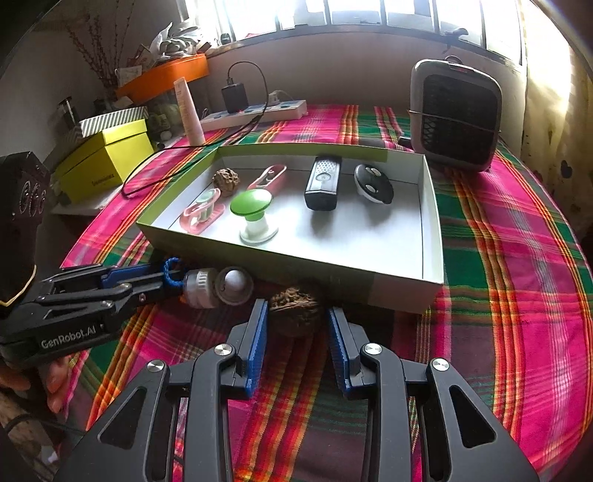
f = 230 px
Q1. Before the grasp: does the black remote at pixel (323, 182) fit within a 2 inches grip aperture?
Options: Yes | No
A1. Yes

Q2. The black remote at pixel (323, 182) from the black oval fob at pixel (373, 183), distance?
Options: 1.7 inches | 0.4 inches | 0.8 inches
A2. 1.7 inches

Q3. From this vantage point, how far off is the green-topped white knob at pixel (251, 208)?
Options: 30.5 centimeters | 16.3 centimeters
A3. 16.3 centimeters

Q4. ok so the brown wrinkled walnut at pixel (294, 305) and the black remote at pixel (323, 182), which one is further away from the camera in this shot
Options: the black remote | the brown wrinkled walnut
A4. the black remote

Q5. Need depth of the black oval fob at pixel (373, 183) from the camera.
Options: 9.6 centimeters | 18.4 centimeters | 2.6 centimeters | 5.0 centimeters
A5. 18.4 centimeters

